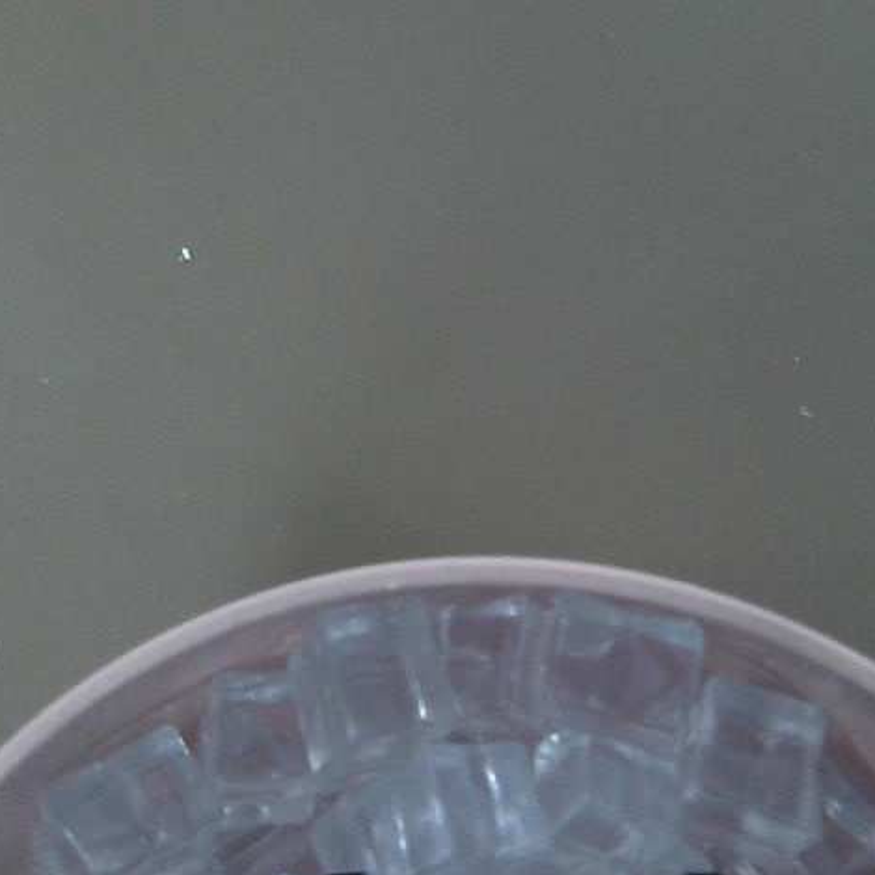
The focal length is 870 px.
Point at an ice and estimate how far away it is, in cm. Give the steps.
Position in the image: (252, 745)
Opposite edges: (255, 673), (255, 823)
Size in pixels = 823 - 673 = 150 px
Actual size ≈ 2.5 cm
Distance from the camera = focal length · actual size / size in pixels = 870 · 2.5 / 150 = 14.5 cm
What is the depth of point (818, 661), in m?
0.168
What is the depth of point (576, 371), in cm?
21.3
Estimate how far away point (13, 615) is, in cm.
21.9
